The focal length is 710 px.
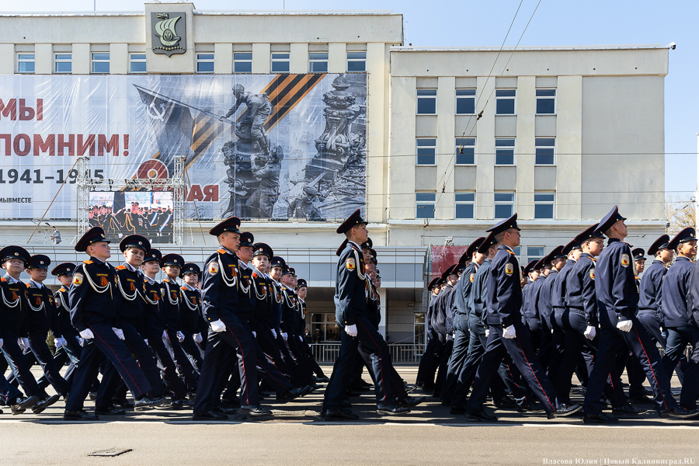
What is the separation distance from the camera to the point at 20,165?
125ft

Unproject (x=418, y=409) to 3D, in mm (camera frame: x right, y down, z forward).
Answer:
(869, 2234, 8969)

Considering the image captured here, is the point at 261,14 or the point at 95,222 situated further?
the point at 261,14

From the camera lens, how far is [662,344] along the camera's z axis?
10195mm

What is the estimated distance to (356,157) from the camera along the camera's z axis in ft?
123

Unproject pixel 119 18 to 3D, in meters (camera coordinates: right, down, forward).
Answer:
(-12.72, -11.86, 39.19)

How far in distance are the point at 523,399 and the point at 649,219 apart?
30720mm

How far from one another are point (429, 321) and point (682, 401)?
228 inches

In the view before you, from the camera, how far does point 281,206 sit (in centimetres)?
3775

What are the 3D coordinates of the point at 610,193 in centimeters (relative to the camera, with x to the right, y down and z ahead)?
(1349, -207, 3662)

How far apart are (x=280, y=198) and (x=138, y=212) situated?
392 inches

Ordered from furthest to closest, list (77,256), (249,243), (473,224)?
(473,224) → (77,256) → (249,243)

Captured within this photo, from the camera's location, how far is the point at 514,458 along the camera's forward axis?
5.71 metres

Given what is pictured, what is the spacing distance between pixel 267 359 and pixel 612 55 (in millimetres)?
32783

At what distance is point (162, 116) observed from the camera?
38.2 meters

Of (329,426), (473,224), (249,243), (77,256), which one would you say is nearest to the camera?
(329,426)

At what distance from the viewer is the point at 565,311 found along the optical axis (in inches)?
338

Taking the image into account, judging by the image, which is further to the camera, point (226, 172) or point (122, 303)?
point (226, 172)

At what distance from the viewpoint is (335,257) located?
3031cm

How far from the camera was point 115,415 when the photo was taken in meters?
8.50

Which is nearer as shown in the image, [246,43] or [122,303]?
[122,303]

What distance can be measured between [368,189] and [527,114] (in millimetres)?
9138

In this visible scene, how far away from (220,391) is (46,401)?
243cm
